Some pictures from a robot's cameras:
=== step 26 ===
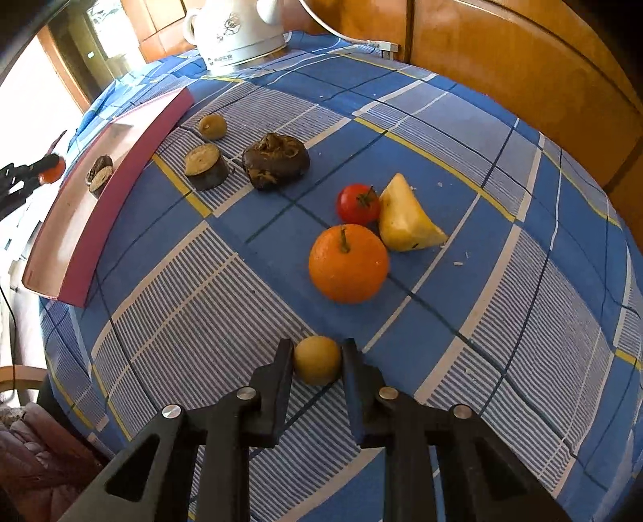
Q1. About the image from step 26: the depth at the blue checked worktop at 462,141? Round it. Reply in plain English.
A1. The distance from the camera to the blue checked worktop at 462,141 comes out to 0.17 m.

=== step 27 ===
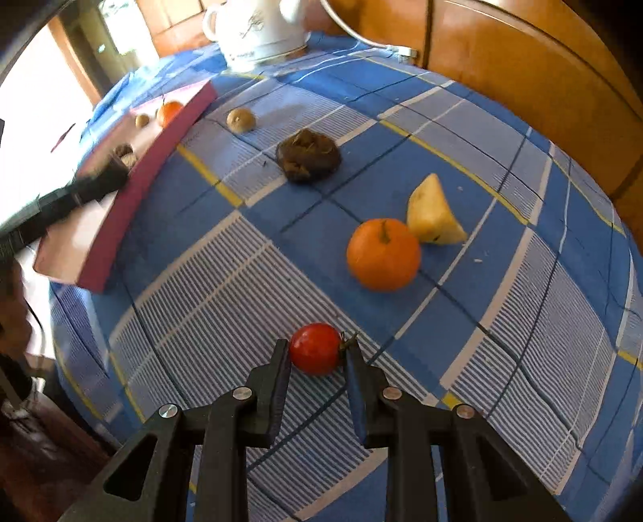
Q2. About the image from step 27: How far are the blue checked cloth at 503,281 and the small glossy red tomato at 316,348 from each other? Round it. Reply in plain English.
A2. The direct distance between the blue checked cloth at 503,281 and the small glossy red tomato at 316,348 works out to 0.13 m.

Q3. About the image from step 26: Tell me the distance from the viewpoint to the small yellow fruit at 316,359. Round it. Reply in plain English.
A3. Relative to the camera, the small yellow fruit at 316,359 sits at a depth of 0.11 m.

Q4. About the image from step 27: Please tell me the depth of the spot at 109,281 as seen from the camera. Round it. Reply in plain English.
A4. The range from the camera to the spot at 109,281 is 0.16 m.

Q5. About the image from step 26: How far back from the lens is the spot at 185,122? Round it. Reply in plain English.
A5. The spot at 185,122 sits 0.22 m from the camera.

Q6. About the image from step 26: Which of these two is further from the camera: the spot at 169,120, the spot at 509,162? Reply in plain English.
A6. Of the spot at 169,120 and the spot at 509,162, the one sitting further away is the spot at 169,120.

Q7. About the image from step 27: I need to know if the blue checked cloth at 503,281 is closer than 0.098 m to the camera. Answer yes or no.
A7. No.

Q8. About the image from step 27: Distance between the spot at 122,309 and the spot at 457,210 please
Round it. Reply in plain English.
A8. Taking depth into account, the spot at 122,309 and the spot at 457,210 are 0.26 m apart.

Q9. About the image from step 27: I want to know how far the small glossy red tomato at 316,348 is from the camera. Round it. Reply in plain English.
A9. The camera is separated from the small glossy red tomato at 316,348 by 0.11 m.

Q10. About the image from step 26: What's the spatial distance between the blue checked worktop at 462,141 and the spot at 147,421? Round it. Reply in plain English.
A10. The straight-line distance between the blue checked worktop at 462,141 and the spot at 147,421 is 0.33 m.

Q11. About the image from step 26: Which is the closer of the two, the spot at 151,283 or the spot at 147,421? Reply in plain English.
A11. In the depth comparison of the spot at 151,283 and the spot at 147,421, the closer one is the spot at 147,421.

